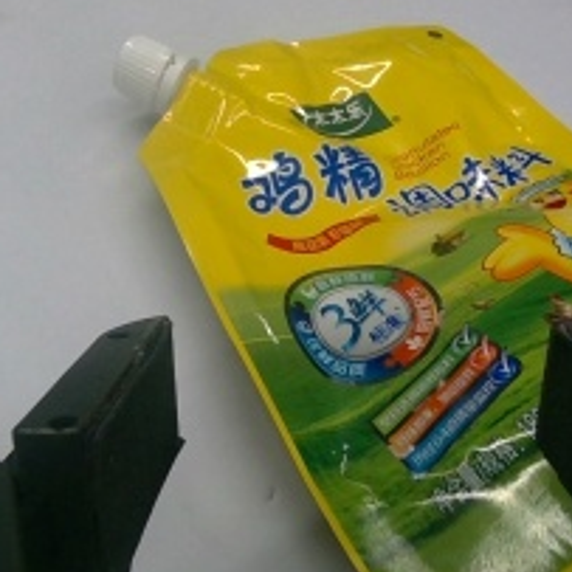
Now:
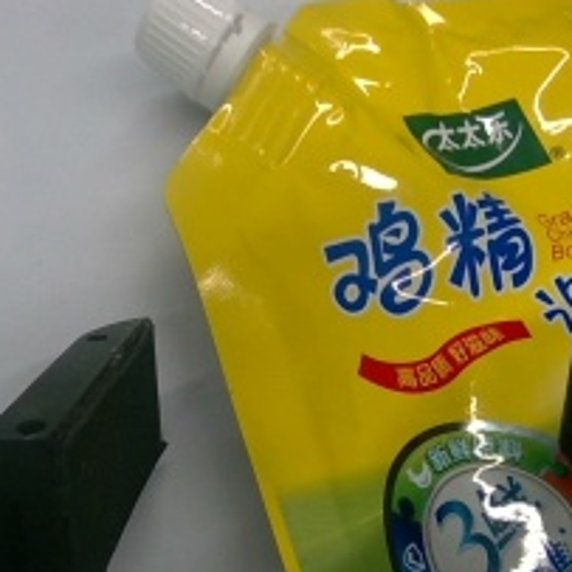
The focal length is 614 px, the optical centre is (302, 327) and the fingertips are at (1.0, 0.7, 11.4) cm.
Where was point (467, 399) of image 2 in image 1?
[339, 256]
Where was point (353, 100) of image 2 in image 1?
[252, 100]
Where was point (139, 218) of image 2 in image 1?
[126, 185]
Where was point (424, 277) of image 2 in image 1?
[307, 194]
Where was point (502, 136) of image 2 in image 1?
[359, 114]
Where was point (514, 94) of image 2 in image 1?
[365, 89]
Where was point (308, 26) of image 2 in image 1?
[221, 61]
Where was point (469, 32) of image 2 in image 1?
[332, 56]
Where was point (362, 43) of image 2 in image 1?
[257, 68]
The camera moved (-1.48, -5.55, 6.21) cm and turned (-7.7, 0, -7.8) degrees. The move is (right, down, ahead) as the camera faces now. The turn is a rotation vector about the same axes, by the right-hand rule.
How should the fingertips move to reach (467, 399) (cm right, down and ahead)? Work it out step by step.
Same point in image 1: (339, 256)
Lens distortion: small
Without the rotation = (339, 256) rotated by (7.7, 0, 7.8) degrees = (355, 177)
Shift in y = 177 - 399 = -222 px
Pixels from centre = 177 - 327 = -150 px
Depth = (focal length * move down - pixels from centre * move ahead) / shift = (614 * (-5.55) - (-150) * 6.21) / (-222) = (-3407.7 - (-931.5)) / (-222) = -2476.2 / (-222) = 11.2 cm
Right of the camera = (x - centre x) * depth / focal length = (467 - 302) * 11.2 / 614 = 3.0 cm
Down from the camera = (y - centre y) * depth / focal length = (399 - 327) * 11.2 / 614 = 1.3 cm
Offset = (right, down, depth) - fingertips = (3.0, 1.3, 11.2) - (1.0, 0.7, 11.4) = (2.0, 0.6, -0.2) cm
Between the fingers? maybe
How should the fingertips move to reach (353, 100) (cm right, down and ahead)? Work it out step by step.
Same point in image 1: (252, 100)
Lens distortion: small
Without the rotation = (252, 100) rotated by (7.7, 0, 7.8) degrees = (288, -4)
Shift in y = -4 - 100 = -104 px
Pixels from centre = -4 - 327 = -331 px
Depth = (focal length * move down - pixels from centre * move ahead) / shift = (614 * (-5.55) - (-331) * 6.21) / (-104) = (-3407.7 - (-2055.51)) / (-104) = -1352.19 / (-104) = 13.0 cm
Right of the camera = (x - centre x) * depth / focal length = (353 - 302) * 13.0 / 614 = 1.1 cm
Down from the camera = (y - centre y) * depth / focal length = (100 - 327) * 13.0 / 614 = -4.8 cm
Offset = (right, down, depth) - fingertips = (1.1, -4.8, 13.0) - (1.0, 0.7, 11.4) = (0.1, -5.5, 1.6) cm
Between the fingers? no
